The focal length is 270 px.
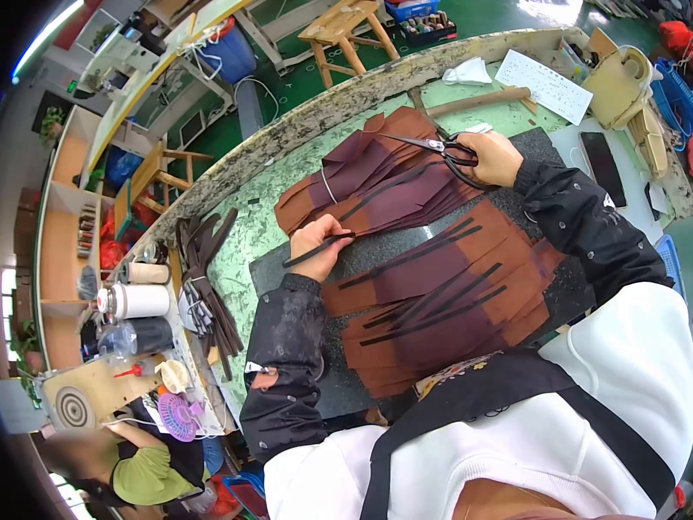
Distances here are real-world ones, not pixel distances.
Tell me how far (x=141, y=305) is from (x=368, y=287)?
0.600 m

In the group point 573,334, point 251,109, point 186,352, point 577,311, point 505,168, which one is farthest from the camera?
point 251,109

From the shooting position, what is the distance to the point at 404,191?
40.0 cm

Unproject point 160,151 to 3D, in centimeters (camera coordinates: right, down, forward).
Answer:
(-107.9, -60.2, 115.3)

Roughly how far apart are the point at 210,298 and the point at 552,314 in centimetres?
68.2

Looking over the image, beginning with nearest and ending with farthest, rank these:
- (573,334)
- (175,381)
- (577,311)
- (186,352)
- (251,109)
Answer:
1. (573,334)
2. (577,311)
3. (175,381)
4. (186,352)
5. (251,109)

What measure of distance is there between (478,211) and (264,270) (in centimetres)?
39.5

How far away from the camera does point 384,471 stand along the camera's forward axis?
195 millimetres

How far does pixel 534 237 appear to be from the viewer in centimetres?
35.2

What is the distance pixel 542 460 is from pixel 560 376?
10.2 centimetres

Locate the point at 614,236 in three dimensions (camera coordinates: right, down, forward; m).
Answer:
(0.303, -0.029, 0.187)

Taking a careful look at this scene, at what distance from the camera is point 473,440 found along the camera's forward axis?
0.168 meters

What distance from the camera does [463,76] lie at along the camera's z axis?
0.407m

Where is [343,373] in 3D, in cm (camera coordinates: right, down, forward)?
(-0.8, 19.6, 43.5)

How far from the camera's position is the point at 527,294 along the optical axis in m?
0.340

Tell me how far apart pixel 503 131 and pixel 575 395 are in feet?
1.516

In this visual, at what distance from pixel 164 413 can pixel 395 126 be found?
78.6 cm

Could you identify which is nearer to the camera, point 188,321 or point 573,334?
point 573,334

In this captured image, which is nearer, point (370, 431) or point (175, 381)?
point (370, 431)

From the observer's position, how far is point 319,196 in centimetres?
45.2

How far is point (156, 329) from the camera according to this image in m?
0.536

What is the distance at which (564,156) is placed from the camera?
33.6 cm

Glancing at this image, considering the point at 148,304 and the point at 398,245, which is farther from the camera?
the point at 148,304
